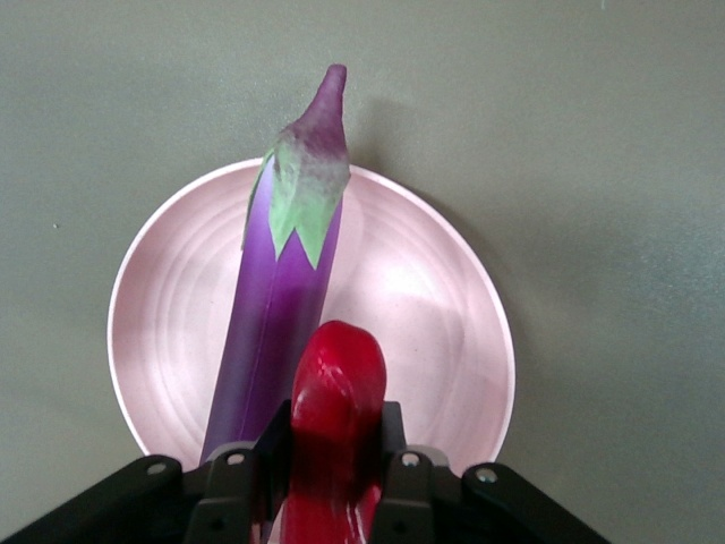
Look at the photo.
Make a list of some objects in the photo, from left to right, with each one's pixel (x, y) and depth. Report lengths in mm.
purple eggplant: [292, 223], 157 mm
pink plate: [401, 273], 206 mm

